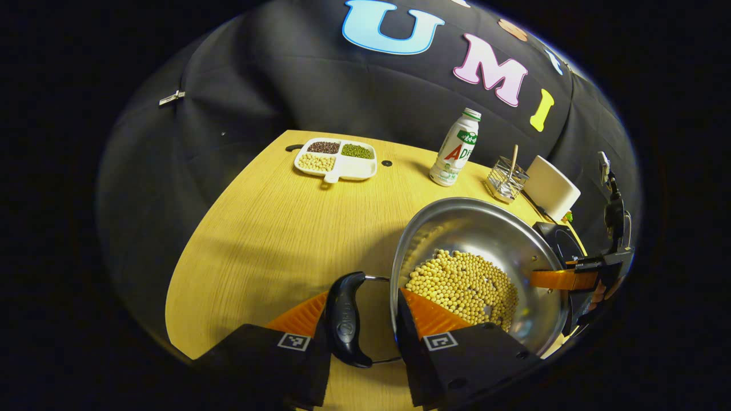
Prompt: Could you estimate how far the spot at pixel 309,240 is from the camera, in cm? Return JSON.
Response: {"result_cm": 21.2}

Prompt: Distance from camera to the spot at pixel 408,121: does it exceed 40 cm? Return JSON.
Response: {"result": true}

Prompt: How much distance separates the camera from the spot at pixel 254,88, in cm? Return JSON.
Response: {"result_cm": 34.4}

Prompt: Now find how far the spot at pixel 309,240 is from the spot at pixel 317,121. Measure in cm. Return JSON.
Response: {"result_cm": 43.7}

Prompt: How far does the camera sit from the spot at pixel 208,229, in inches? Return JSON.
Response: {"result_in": 7.0}

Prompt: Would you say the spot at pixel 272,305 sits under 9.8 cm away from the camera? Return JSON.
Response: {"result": false}

